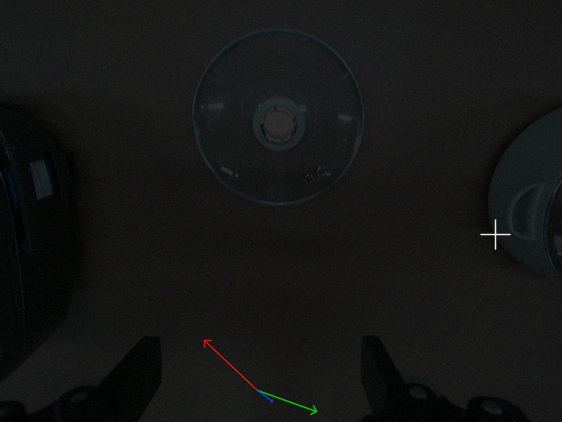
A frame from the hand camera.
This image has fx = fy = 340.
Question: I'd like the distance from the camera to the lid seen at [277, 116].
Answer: 44.1 centimeters

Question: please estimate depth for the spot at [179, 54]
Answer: 45.5 centimeters

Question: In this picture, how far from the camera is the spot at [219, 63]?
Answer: 45.9 centimeters

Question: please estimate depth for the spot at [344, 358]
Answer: 59.5 centimeters

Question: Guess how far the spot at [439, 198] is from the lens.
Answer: 51.4 centimeters

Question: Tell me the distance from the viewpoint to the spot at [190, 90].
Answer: 46.9 centimeters

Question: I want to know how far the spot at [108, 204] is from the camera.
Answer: 51.4 centimeters

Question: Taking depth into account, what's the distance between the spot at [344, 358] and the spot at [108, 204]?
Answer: 46.6 centimeters

